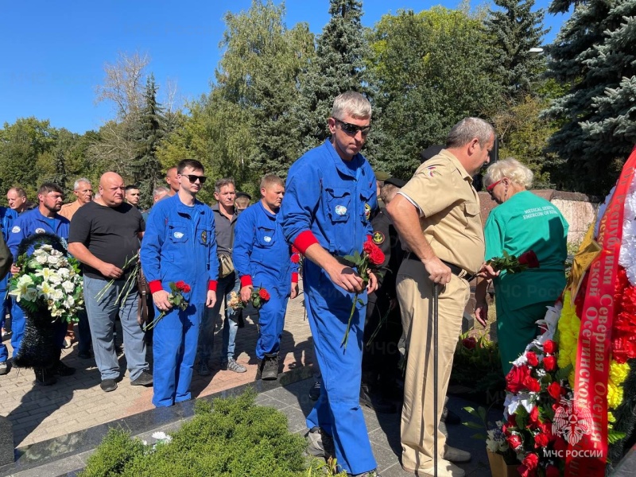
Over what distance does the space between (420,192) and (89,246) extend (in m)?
4.32

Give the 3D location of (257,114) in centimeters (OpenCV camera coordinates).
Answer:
(-397, -819, 3344)

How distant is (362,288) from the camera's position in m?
2.75

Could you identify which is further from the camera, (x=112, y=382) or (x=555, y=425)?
(x=112, y=382)

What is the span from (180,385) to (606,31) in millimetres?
13043

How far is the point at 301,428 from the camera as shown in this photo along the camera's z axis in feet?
12.8

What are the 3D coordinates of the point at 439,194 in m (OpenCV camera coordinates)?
(0.70, -0.25, 2.91)

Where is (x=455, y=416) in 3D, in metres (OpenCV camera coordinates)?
(1.10, 1.42, 4.03)

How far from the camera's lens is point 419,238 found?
2.81 m

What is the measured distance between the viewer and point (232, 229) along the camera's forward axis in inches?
290

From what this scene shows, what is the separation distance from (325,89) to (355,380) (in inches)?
937

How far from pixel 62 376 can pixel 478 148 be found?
5796mm

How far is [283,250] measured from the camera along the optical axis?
18.6ft

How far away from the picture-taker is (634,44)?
1236cm

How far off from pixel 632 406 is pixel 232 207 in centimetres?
606

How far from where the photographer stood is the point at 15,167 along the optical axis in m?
66.1

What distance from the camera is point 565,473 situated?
2.38 m

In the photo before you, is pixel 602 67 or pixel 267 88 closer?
pixel 602 67

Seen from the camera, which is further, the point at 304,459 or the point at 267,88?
the point at 267,88

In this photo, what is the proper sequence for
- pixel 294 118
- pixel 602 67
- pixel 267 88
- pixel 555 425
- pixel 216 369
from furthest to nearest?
1. pixel 267 88
2. pixel 294 118
3. pixel 602 67
4. pixel 216 369
5. pixel 555 425

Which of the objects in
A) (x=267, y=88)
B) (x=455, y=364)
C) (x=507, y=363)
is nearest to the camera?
(x=507, y=363)

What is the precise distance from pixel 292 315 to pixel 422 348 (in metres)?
7.21

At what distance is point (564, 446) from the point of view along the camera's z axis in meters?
2.41
